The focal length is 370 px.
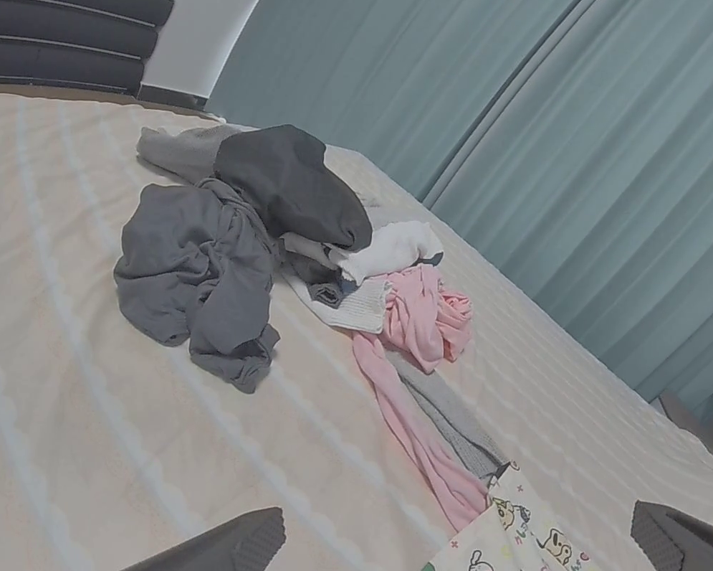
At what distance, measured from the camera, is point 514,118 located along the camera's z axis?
1.355 meters

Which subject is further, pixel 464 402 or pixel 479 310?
pixel 479 310

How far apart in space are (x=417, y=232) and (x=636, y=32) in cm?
138.5

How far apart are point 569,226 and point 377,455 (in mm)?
1322

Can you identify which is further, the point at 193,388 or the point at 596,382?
the point at 596,382

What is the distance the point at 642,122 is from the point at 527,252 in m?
0.704

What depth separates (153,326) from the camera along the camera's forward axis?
13.12 inches

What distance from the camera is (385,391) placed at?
16.07 inches

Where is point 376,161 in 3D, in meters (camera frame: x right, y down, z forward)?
(0.077, -0.574, 1.707)

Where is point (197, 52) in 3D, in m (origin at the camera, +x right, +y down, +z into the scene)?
(-0.961, -1.318, 1.971)

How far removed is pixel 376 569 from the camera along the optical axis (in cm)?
24.4

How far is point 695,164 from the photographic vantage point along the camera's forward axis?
997mm

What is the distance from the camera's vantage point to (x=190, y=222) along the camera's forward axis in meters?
0.360

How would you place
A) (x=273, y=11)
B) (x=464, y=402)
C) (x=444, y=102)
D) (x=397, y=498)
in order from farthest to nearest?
(x=273, y=11)
(x=444, y=102)
(x=464, y=402)
(x=397, y=498)

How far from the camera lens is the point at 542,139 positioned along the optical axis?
1310 mm

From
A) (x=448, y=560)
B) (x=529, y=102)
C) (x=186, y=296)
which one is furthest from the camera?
(x=529, y=102)

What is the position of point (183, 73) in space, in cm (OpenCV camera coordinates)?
(-104.5, -121.7, 202.0)

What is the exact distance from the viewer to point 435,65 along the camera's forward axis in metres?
1.486

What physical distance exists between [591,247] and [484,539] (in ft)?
4.372

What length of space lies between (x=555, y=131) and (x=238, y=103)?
1748mm

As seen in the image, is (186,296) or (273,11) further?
(273,11)

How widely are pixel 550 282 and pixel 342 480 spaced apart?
135.3 centimetres

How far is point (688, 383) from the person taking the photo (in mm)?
1165
